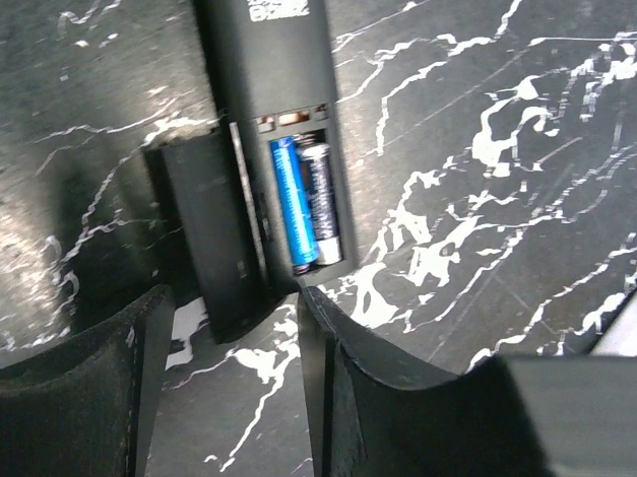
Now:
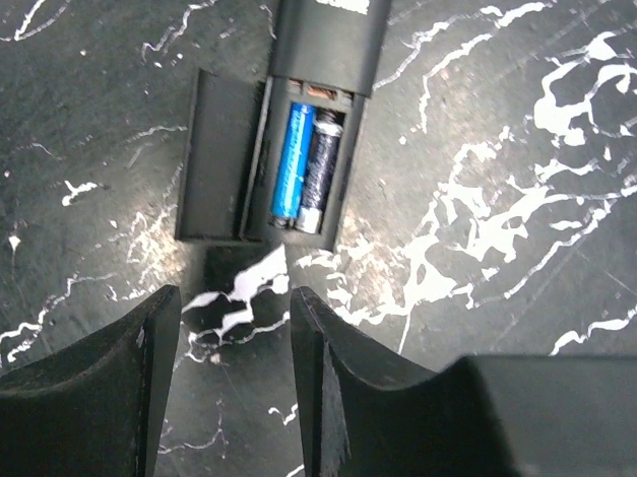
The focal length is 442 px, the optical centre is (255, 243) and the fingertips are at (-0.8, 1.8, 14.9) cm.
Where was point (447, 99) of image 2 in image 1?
[402, 123]
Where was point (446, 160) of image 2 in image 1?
[397, 187]
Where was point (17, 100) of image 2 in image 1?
out of view
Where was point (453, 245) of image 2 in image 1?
[397, 271]
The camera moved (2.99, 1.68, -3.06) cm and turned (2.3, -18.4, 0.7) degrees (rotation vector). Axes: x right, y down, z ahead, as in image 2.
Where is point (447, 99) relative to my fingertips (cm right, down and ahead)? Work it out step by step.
Same point in image 1: (402, 123)
Lens distortion: small
Corrected for the turn = (402, 123) rotated by (-2.3, 18.4, -0.7) degrees = (581, 119)
Parallax in x = 581 - 447 = 134 px
Pixels from centre = 581 - 255 = 326 px
Depth = (focal length * move right - pixels from centre * move ahead) / parallax = (442 * 2.99 - 326 * (-3.06)) / 134 = (1321.58 - (-997.56)) / 134 = 2319.14 / 134 = 17.3 cm
Right of the camera = (x - centre x) * depth / focal length = (447 - 255) * 17.3 / 442 = 7.5 cm
Down from the camera = (y - centre y) * depth / focal length = (99 - 243) * 17.3 / 442 = -5.6 cm
Offset = (right, down, depth) - fingertips = (7.5, -5.6, 17.3) - (-0.8, 1.8, 14.9) = (8.3, -7.4, 2.4) cm
Between the fingers? no
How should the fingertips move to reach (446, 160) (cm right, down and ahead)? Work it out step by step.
Same point in image 1: (397, 187)
Lens distortion: small
Corrected for the turn = (397, 187) rotated by (-2.3, 18.4, -0.7) degrees = (577, 194)
Parallax in x = 577 - 446 = 131 px
Pixels from centre = 577 - 255 = 322 px
Depth = (focal length * move right - pixels from centre * move ahead) / parallax = (442 * 2.99 - 322 * (-3.06)) / 131 = (1321.58 - (-985.32)) / 131 = 2306.9 / 131 = 17.6 cm
Right of the camera = (x - centre x) * depth / focal length = (446 - 255) * 17.6 / 442 = 7.6 cm
Down from the camera = (y - centre y) * depth / focal length = (160 - 243) * 17.6 / 442 = -3.3 cm
Offset = (right, down, depth) - fingertips = (7.6, -3.3, 17.6) - (-0.8, 1.8, 14.9) = (8.4, -5.1, 2.7) cm
Between the fingers? no
